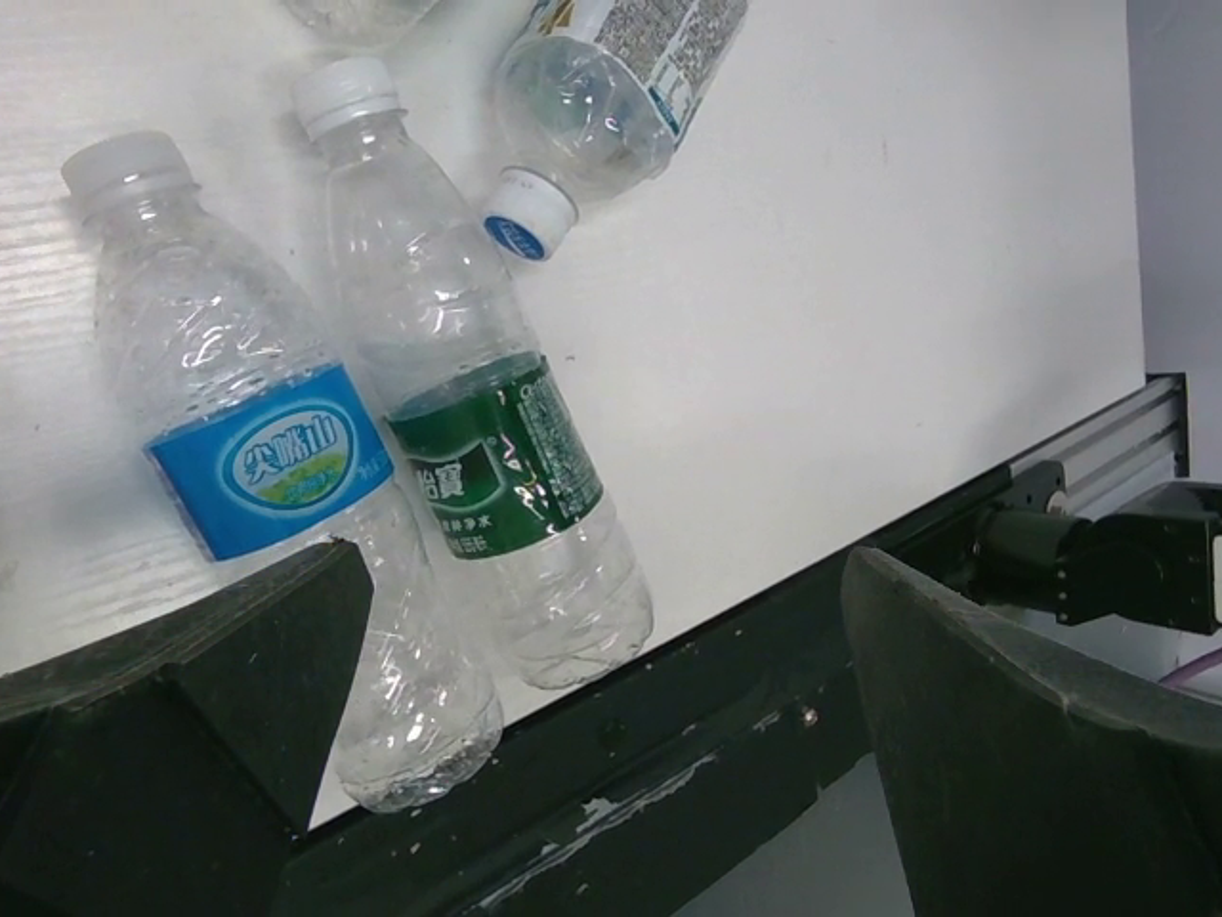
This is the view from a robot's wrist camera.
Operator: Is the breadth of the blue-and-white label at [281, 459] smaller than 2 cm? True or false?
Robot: false
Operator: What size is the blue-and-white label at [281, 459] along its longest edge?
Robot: 5.8 cm
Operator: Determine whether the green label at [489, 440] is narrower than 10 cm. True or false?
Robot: true
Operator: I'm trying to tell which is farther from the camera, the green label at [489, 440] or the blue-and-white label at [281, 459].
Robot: the green label
